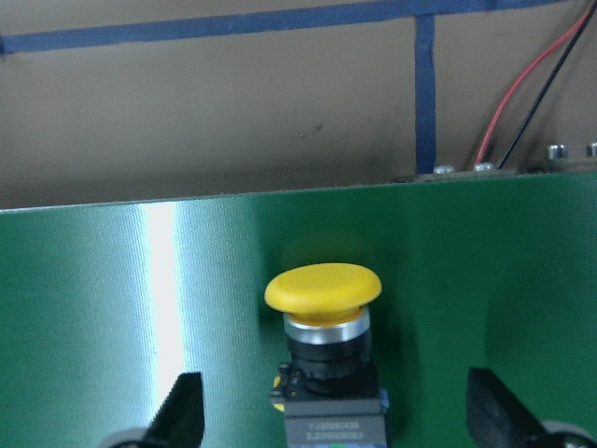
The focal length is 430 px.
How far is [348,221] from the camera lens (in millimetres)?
166

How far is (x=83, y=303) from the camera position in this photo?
0.181 m

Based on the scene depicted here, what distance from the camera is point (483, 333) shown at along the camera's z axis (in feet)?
0.539

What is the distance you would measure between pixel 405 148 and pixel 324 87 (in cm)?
5.4

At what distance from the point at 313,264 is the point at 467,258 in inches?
2.28

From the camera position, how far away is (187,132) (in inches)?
9.43

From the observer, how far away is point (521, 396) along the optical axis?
164mm

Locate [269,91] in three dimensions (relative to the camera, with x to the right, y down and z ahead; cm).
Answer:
(-1.7, -7.1, 23.3)

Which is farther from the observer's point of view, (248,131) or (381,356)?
(248,131)

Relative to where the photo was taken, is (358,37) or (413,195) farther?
(358,37)

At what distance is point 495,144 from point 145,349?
19.4cm

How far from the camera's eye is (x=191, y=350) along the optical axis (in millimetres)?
177

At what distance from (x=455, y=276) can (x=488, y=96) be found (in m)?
0.109

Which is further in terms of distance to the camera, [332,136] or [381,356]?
[332,136]

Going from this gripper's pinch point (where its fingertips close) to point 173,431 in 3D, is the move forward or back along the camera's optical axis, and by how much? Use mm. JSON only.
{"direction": "back", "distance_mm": 47}

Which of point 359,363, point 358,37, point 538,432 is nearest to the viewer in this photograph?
point 538,432

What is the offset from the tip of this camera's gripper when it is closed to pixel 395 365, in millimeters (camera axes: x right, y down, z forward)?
(25, -3, 9)

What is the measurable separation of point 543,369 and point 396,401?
56mm

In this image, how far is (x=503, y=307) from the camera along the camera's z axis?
0.534 feet

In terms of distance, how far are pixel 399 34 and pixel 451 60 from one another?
1.17 inches

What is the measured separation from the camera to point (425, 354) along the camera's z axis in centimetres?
16.7

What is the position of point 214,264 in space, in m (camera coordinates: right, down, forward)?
(-0.034, 0.016, 0.173)

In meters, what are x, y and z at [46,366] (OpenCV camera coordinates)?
(-0.109, 0.061, 0.185)

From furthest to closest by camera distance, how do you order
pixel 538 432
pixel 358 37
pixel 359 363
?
pixel 358 37
pixel 359 363
pixel 538 432

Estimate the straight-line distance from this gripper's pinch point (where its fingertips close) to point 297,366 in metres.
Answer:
0.015

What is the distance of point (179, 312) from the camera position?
0.177m

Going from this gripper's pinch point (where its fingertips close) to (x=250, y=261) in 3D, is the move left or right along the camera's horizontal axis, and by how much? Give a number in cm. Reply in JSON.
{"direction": "left", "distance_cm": 3.1}
